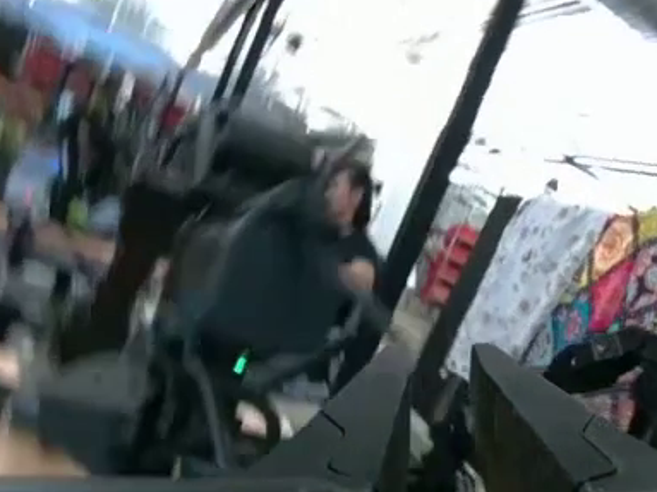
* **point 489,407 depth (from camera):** 0.09 metres.
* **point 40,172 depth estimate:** 1.88 metres.
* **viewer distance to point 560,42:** 3.85 metres.
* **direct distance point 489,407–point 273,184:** 0.25 metres.
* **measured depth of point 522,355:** 3.06 metres.
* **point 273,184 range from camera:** 0.33 metres.
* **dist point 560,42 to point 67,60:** 4.13 metres.
